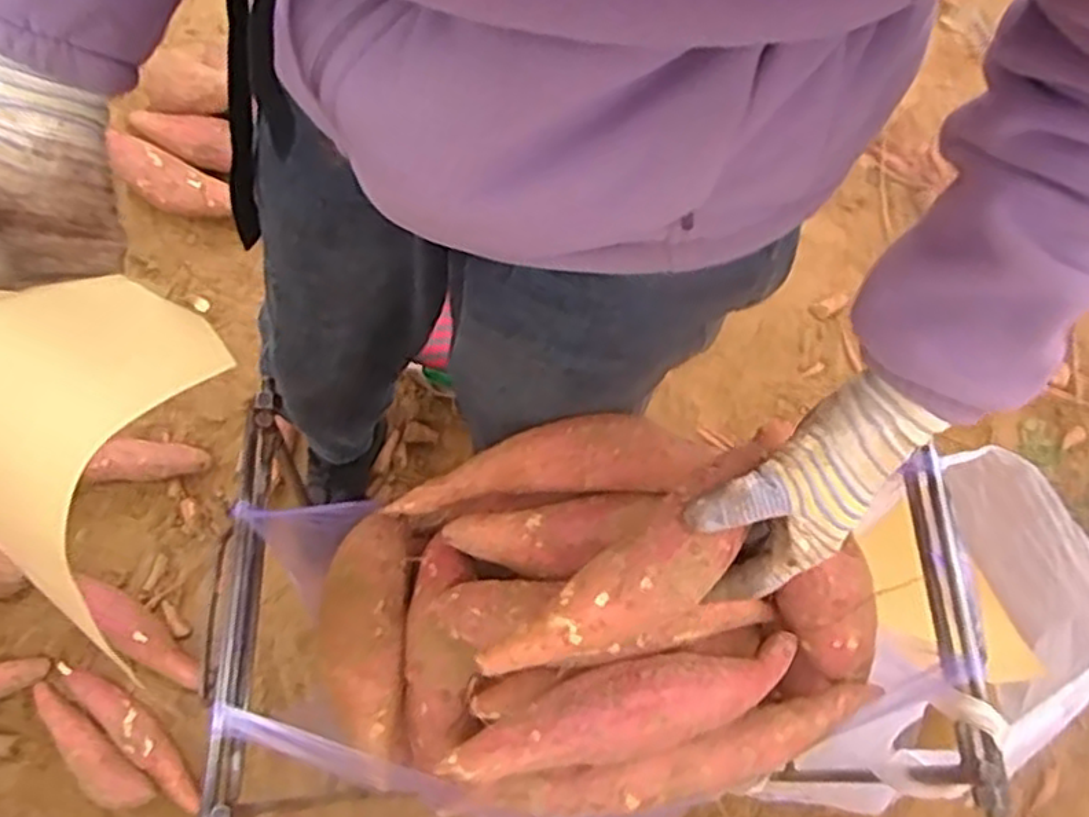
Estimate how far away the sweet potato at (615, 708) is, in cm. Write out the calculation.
Edges: (449, 756), (787, 670)
Actual span ≈ 21.5 cm
Span in pixels = √((787 - 449)² + (756 - 670)²) = 349 px
Focal length ≈ 850 px
Depth = focal length · actual span / span in pixels = 850 · 21.5 / 349 = 52.4 cm
